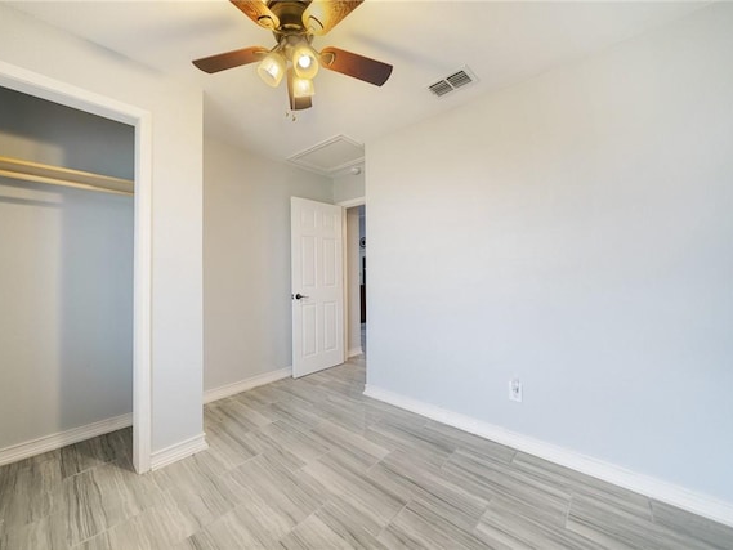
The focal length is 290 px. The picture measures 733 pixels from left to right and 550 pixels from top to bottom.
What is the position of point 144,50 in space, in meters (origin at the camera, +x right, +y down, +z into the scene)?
(-1.29, -1.30, 1.60)

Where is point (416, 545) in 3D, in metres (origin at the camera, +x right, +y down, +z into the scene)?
(0.21, 1.18, 1.27)

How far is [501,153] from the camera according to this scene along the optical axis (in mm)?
2076

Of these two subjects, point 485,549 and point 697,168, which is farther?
point 697,168

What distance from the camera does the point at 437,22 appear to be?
1509 mm

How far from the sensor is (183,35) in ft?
4.97

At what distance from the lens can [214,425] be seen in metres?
2.20

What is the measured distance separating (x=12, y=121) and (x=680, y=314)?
4.08m

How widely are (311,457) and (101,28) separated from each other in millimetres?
2714

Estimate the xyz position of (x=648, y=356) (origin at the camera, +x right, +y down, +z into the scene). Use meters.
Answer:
(1.51, 0.44, 1.62)

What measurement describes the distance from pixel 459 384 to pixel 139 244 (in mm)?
2404

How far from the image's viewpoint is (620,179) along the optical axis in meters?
1.68

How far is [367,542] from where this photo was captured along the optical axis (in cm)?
127

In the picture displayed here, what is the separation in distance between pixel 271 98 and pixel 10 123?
1.66 metres

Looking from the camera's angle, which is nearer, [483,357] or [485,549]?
[485,549]

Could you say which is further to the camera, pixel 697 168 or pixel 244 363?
pixel 244 363

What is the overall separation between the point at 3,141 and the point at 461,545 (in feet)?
11.3

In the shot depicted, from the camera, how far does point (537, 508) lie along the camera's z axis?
150 cm

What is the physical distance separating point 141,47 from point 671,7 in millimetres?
2784

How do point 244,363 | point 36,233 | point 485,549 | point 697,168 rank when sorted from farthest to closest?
1. point 244,363
2. point 36,233
3. point 697,168
4. point 485,549

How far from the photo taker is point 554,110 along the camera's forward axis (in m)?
1.88

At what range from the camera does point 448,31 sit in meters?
1.57

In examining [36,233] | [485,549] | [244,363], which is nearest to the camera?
[485,549]
